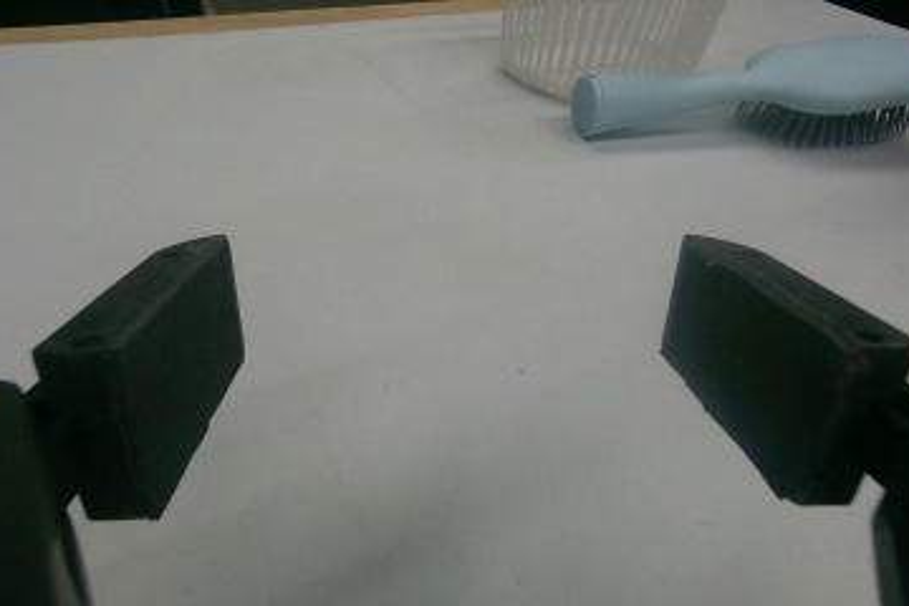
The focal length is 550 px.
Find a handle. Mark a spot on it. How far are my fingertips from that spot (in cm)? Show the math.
Where the fingertips would meet: pixel (453, 279), depth ≈ 10.8 cm
Handle: pixel (619, 102), depth ≈ 27.7 cm
Forward = object depth - fingertip depth = 27.7 - 10.8 = 16.9 cm
Right of the fingertips ≈ 9.2 cm
Down from the fingertips ≈ -9.8 cm
Distance = sqrt(forward^2 + right^2 + down^2) = sqrt(16.9^2 + 9.2^2 + (-9.8)^2) = 21.6 cm
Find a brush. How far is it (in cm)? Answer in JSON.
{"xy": [844, 92], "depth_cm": 28.6}
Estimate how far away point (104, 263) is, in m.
0.184
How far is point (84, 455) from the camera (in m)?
0.071
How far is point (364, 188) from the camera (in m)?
0.237
